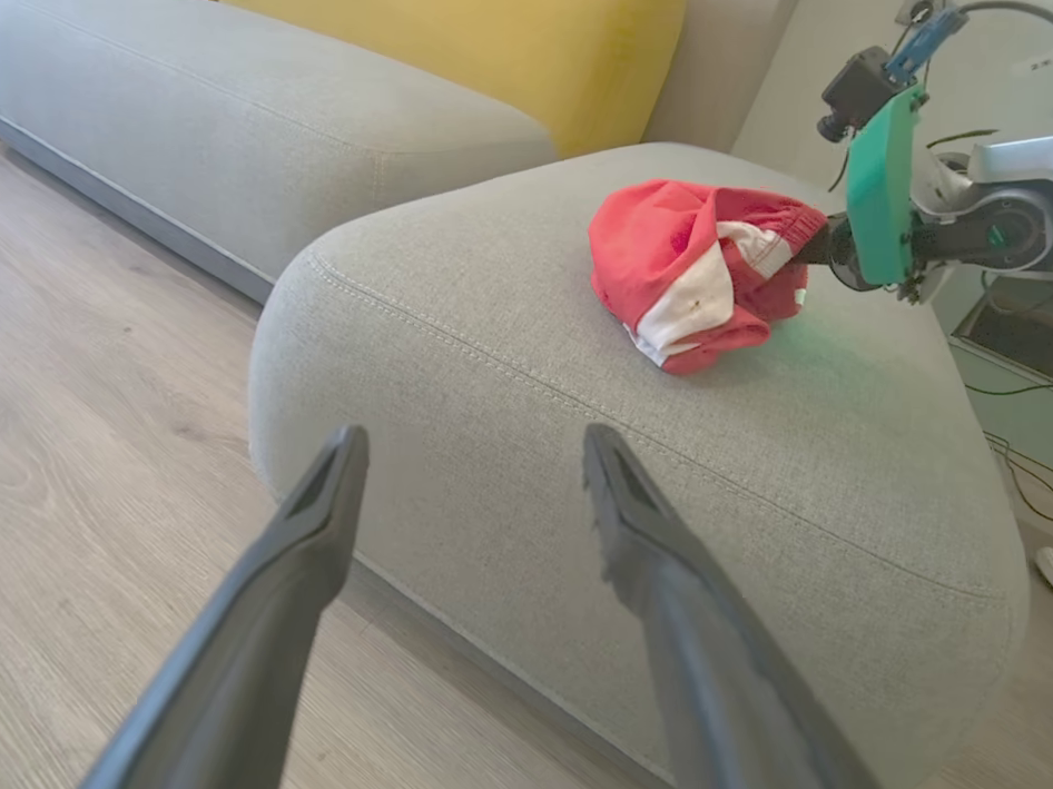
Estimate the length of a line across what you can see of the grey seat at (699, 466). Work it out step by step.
True size ≈ 49.2 cm
Edges: (377, 212), (989, 694)
Size in pixels = √((989 - 377)² + (694 - 212)²) = 779 px
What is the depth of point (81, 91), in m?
0.831
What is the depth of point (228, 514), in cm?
57.4
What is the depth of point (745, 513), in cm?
28.5
